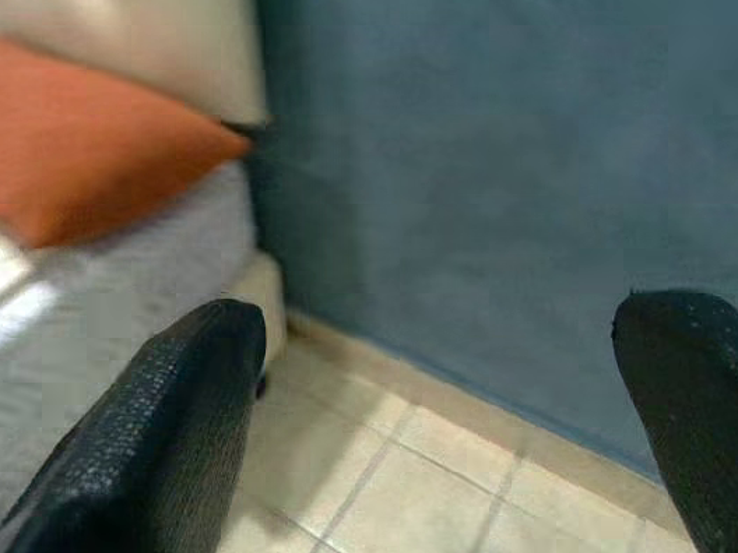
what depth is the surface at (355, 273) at Looks like 82.5 centimeters.
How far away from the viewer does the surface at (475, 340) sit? Its depth is about 76.6 centimeters.
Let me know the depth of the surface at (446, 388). Close to 85.1 centimeters.
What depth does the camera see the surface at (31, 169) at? I'd estimate 48.1 centimeters.
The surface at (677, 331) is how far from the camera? The surface at (677, 331) sits about 7.7 centimeters away.
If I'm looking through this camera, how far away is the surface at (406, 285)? Roughly 78.1 centimeters.
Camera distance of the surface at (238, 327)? 9.0 centimeters from the camera.
